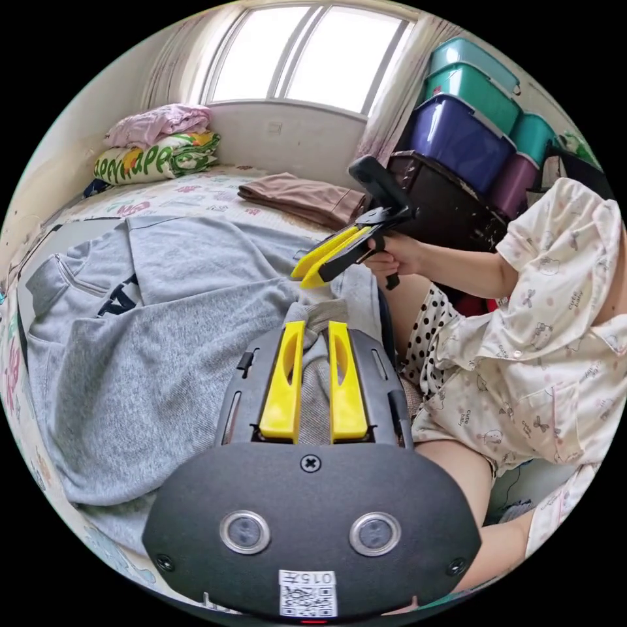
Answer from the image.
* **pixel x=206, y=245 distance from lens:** 32.0 centimeters
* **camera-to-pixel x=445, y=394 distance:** 31.4 centimeters
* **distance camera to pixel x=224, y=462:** 4.5 centimeters
